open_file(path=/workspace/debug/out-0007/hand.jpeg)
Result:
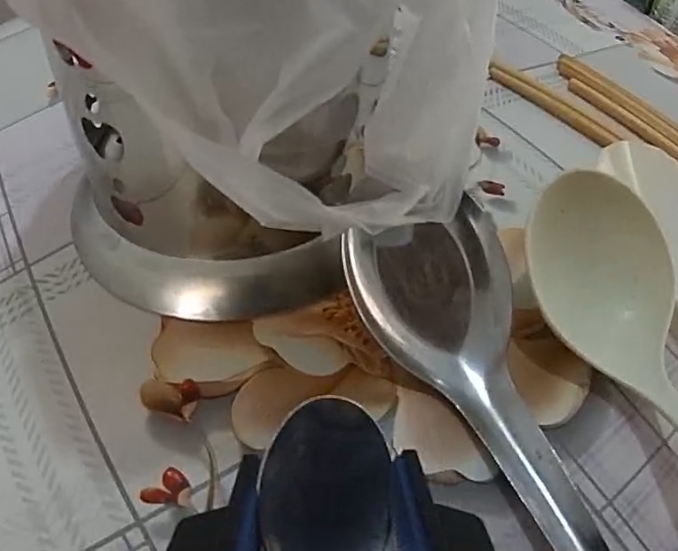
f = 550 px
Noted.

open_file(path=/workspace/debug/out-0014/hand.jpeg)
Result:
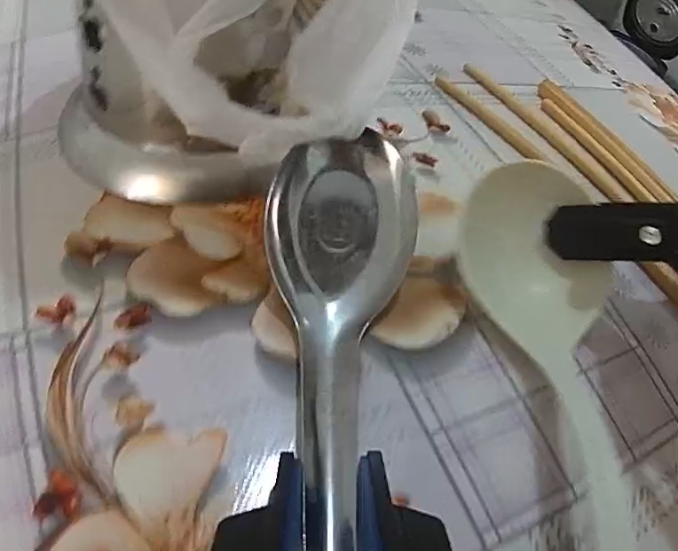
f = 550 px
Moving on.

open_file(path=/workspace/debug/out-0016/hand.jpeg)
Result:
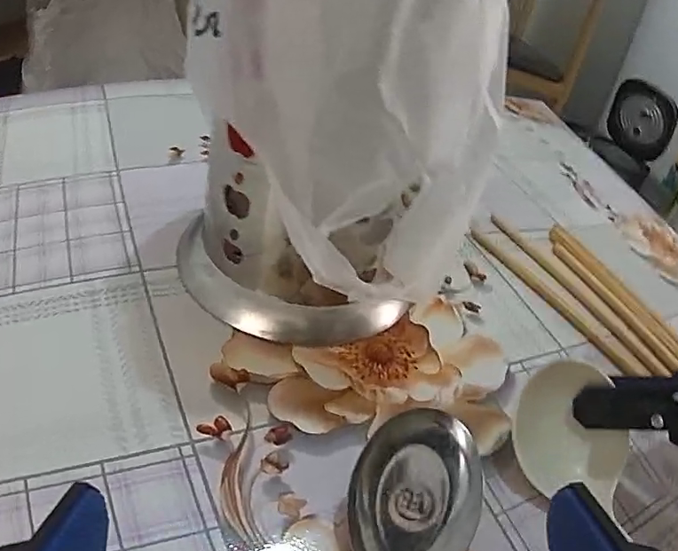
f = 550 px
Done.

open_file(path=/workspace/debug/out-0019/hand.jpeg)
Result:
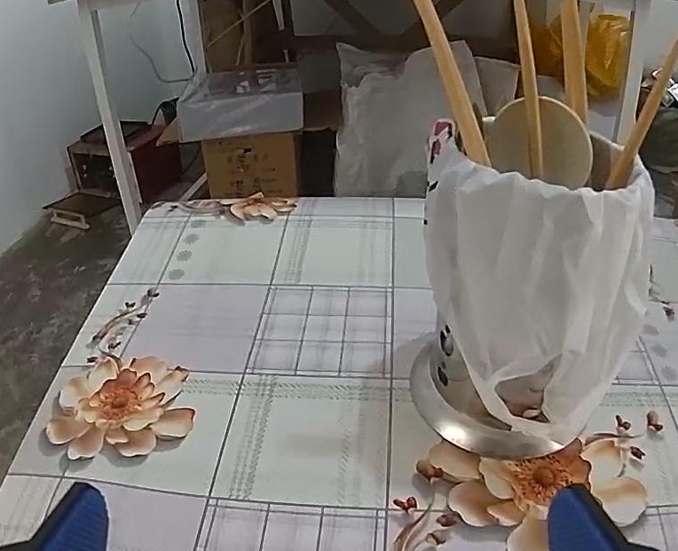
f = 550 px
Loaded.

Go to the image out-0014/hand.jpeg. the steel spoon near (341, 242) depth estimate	0.150 m
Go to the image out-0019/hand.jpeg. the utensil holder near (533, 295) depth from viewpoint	0.226 m
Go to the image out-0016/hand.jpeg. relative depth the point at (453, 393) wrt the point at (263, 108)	0.061 m
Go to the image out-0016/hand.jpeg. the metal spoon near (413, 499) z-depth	0.161 m
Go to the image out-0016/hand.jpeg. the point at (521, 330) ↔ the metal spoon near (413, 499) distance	0.143 m
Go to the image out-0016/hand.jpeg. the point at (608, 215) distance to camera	0.423 m
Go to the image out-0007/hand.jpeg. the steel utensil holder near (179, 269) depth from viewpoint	0.152 m
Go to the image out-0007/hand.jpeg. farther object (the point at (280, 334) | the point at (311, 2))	the point at (280, 334)
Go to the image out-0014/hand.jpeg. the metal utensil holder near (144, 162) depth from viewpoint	0.176 m
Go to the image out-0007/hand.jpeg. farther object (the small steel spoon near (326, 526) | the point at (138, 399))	the point at (138, 399)
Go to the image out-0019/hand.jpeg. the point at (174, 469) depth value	0.292 m
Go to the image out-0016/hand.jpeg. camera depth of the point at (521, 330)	0.277 m
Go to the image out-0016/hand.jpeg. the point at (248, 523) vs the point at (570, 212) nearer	the point at (248, 523)
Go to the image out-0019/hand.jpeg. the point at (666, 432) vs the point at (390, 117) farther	the point at (390, 117)
